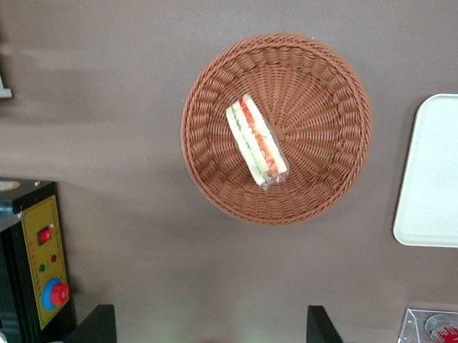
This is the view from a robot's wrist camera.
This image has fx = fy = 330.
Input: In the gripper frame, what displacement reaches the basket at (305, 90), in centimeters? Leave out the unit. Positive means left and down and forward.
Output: [-12.2, -17.4, 38.6]
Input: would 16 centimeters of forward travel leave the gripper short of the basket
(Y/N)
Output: Y
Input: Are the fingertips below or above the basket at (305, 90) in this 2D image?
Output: below
